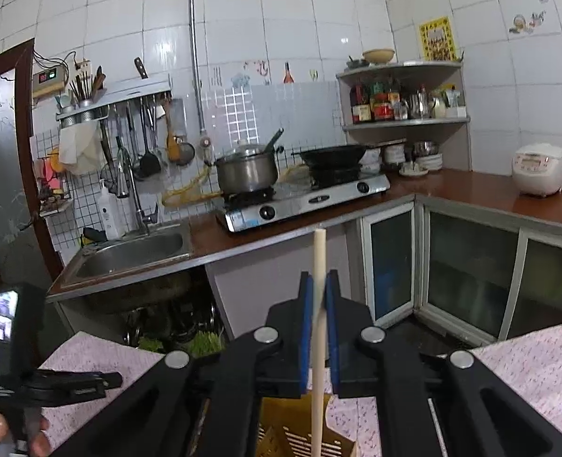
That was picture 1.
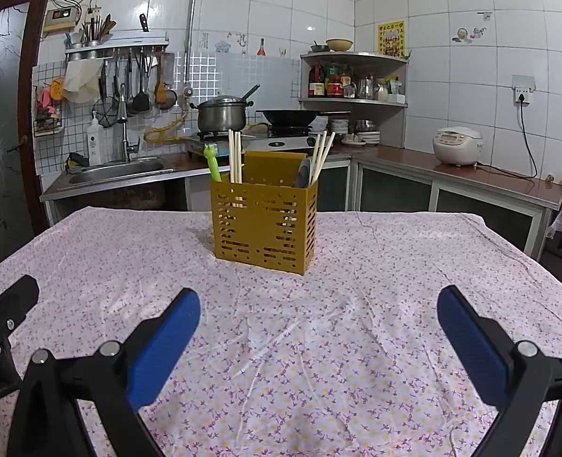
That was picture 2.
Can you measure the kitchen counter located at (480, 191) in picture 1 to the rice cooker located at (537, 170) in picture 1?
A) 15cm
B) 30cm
B)
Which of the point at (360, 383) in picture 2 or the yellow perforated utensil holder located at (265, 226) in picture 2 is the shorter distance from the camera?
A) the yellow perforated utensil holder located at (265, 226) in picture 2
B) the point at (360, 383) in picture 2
B)
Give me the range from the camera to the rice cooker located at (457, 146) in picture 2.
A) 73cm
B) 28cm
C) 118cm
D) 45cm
C)
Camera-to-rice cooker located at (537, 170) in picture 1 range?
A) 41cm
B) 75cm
B)
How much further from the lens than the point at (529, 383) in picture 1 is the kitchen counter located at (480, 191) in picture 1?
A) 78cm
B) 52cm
A)
